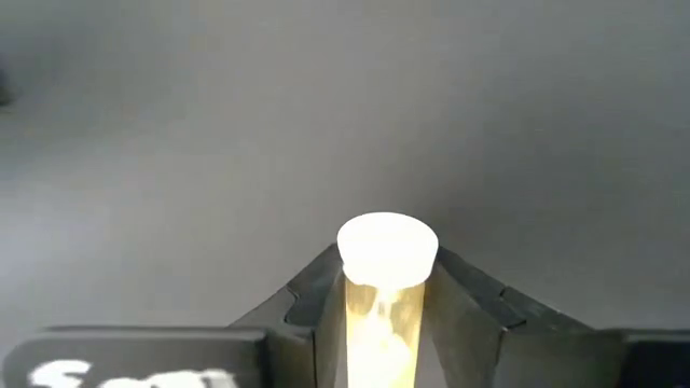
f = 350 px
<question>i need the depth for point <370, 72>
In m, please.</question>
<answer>0.126 m</answer>
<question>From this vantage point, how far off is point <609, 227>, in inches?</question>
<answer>4.1 in</answer>
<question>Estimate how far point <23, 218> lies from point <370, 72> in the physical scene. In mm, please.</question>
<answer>287 mm</answer>
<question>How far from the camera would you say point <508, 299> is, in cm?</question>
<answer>6.7 cm</answer>
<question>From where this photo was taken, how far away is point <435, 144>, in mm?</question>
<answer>122 mm</answer>
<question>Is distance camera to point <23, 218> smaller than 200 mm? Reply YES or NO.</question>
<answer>NO</answer>
